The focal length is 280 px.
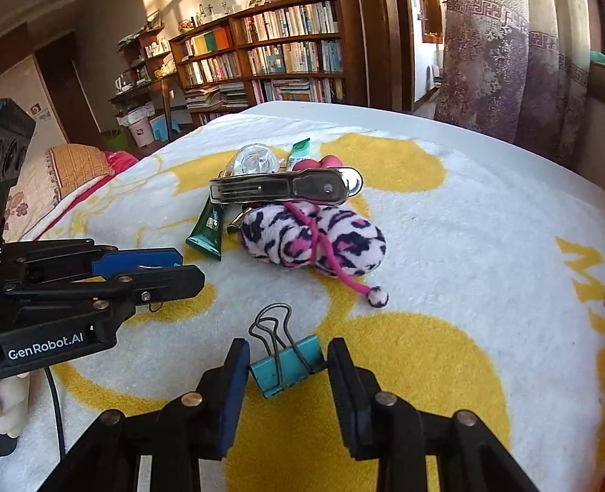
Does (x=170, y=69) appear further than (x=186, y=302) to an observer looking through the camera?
Yes

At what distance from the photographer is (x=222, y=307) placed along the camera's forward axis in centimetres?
16.4

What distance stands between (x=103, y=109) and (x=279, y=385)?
178.28 inches

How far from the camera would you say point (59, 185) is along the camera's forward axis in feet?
3.162

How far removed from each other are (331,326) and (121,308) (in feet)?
0.354

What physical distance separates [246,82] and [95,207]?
6.017 ft

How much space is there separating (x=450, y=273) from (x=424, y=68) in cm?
346.1

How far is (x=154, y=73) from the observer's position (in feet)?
6.926

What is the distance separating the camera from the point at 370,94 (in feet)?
4.973

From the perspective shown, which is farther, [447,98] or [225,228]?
[447,98]

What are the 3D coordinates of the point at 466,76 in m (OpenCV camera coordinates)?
(0.425, -0.449, 0.525)

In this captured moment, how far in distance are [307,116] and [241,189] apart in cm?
34.5

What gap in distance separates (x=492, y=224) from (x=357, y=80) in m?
1.533

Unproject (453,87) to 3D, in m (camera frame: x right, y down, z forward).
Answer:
(0.427, -0.456, 0.607)

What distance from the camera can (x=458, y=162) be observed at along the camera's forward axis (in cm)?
28.9

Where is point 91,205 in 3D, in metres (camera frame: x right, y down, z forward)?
(-0.301, -0.068, 0.314)

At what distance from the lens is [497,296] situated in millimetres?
149

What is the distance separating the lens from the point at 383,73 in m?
1.384

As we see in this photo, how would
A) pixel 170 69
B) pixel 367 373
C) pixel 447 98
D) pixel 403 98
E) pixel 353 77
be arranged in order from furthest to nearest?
pixel 403 98 → pixel 170 69 → pixel 353 77 → pixel 447 98 → pixel 367 373

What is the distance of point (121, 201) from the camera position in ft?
0.980

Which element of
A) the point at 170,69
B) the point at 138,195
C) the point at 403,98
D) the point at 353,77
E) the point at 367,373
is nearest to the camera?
the point at 367,373

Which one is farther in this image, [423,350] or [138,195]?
[138,195]

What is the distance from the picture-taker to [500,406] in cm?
9.7
